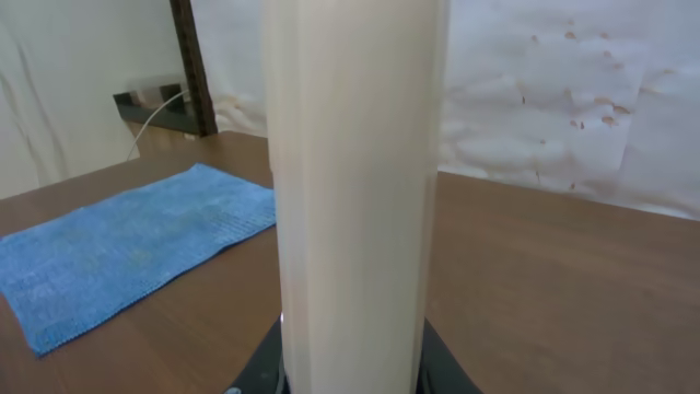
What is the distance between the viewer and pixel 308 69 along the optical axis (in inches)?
1.88

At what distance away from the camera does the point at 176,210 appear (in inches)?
19.76

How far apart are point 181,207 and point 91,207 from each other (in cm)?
15.6

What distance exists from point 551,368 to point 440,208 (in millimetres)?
229

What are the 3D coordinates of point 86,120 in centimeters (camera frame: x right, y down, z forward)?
(-98.7, -29.7, 134.3)

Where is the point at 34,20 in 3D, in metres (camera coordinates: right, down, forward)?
(-1.031, -0.589, 1.172)

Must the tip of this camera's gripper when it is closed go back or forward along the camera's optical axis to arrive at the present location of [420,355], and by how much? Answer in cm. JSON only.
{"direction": "back", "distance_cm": 3.6}

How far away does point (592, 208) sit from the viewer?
405 mm

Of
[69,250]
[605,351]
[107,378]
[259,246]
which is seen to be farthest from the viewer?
[69,250]

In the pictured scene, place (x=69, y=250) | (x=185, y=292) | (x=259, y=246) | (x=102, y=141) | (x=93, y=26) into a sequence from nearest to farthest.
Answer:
(x=185, y=292), (x=259, y=246), (x=69, y=250), (x=93, y=26), (x=102, y=141)

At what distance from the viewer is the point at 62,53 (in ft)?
4.08

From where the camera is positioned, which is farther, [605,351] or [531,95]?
[531,95]

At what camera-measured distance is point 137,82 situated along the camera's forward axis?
56.78 inches

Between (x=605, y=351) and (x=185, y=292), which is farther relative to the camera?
(x=185, y=292)

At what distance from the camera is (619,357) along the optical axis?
0.24m

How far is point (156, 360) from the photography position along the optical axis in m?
0.27

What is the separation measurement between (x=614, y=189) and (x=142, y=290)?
0.52 meters

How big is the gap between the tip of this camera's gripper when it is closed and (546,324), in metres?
0.23

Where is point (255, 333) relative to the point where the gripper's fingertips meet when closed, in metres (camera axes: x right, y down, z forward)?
(-0.075, 0.077, 0.188)

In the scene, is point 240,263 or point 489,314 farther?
point 240,263

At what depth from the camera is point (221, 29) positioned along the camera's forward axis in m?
0.77

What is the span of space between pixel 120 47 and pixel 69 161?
18.73 inches

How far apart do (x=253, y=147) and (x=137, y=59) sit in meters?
1.04

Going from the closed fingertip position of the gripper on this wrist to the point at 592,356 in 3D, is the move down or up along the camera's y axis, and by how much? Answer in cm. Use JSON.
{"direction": "down", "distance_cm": 7.6}

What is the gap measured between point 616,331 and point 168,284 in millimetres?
385

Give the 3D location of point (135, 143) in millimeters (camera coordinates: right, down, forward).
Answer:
(-881, -229, 1474)

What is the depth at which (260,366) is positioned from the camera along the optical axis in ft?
0.21
